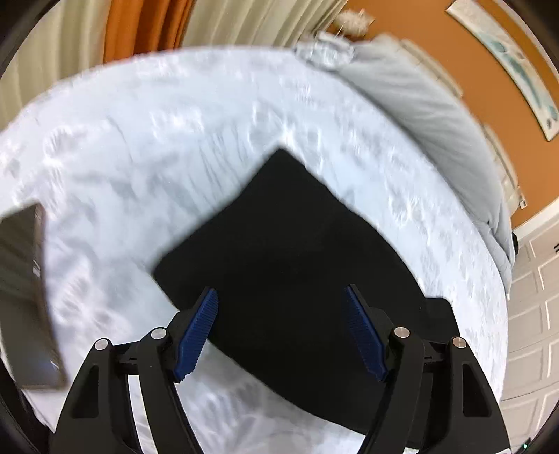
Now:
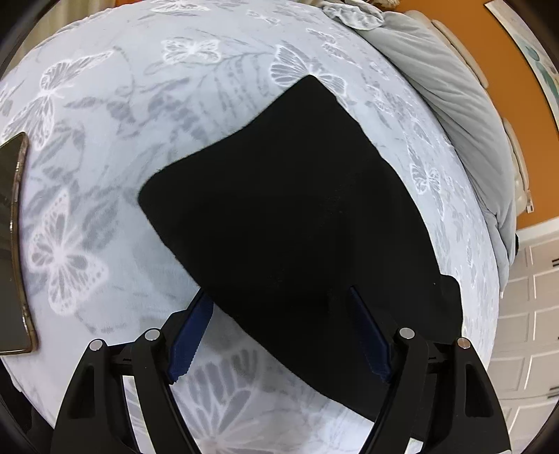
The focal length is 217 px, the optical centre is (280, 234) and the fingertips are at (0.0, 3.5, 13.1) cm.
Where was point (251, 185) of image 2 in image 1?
[239, 252]
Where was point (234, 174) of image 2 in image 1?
[224, 244]
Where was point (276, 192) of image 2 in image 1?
[261, 256]
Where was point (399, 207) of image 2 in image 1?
[372, 250]
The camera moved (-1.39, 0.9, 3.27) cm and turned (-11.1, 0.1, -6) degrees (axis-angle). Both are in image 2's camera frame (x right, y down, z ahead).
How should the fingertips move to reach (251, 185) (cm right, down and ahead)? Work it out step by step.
Match in image 1: (239, 252)
Lens distortion: too large to triangulate
Depth ≈ 14.1 cm
Right of the camera ≈ -2.0 cm
Down from the camera ≈ -3.3 cm
Offset = (right, down, depth) - fingertips = (-2.0, -3.3, 14.1) - (0.0, 3.5, 13.1) = (-2.0, -6.8, 1.0) cm
If I closed now, would that point be between the fingertips? no
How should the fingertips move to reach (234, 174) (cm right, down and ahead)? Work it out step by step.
Match in image 1: (224, 244)
Lens distortion: small
With the camera's turn undone = (224, 244) rotated by (11.1, -0.1, 6) degrees = (224, 196)
Disparity in y = 196 - 174 = 22 px
Pixels from centre = 196 - 234 = -38 px
Depth = (focal length · move down - pixels from centre · move ahead) / disparity = (217 · 0.9 - (-38) · 3.27) / 22 = (195.3 - (-124.26)) / 22 = 319.56 / 22 = 14.5 cm
Right of the camera ≈ -3.2 cm
Down from the camera ≈ -4.2 cm
Offset = (right, down, depth) - fingertips = (-3.2, -4.2, 14.5) - (0.0, 3.5, 13.1) = (-3.2, -7.7, 1.4) cm
If I closed now, would that point be between the fingertips? no
